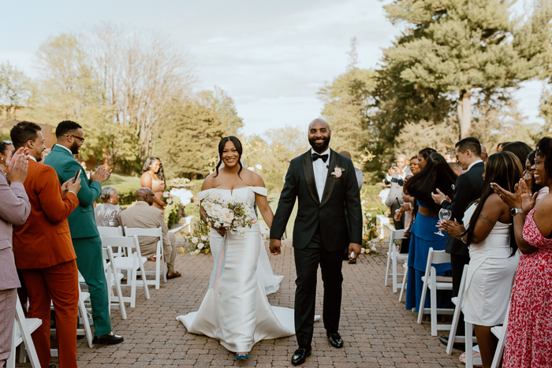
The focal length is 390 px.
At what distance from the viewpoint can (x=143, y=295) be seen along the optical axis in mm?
6168

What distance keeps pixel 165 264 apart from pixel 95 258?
2836mm

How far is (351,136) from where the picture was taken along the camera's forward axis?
32125 millimetres

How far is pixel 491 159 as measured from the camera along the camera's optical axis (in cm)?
331

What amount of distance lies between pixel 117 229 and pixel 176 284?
4.90ft

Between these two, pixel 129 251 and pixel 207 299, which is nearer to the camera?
pixel 207 299

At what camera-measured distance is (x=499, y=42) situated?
2327cm

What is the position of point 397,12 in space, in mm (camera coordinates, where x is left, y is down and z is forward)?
(-7764, -11026, 24750)

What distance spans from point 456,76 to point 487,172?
72.2 feet

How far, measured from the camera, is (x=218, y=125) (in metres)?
32.8

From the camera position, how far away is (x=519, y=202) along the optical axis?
279cm

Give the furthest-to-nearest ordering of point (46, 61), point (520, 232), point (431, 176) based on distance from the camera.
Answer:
point (46, 61) → point (431, 176) → point (520, 232)

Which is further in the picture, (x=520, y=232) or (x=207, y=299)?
(x=207, y=299)

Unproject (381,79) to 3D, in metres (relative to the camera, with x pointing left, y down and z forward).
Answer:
(-8.34, -8.31, 30.56)

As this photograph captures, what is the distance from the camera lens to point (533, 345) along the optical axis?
258cm

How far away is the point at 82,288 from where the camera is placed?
17.1ft

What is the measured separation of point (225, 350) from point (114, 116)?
34.3 metres

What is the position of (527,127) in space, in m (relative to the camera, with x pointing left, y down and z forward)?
(-16.43, -3.70, 25.16)

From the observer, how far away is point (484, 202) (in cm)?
331

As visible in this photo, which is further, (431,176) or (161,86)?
(161,86)

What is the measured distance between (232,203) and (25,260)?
1882 mm

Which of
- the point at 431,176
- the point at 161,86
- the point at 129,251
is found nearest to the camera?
the point at 431,176

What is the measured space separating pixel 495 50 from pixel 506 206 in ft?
74.2
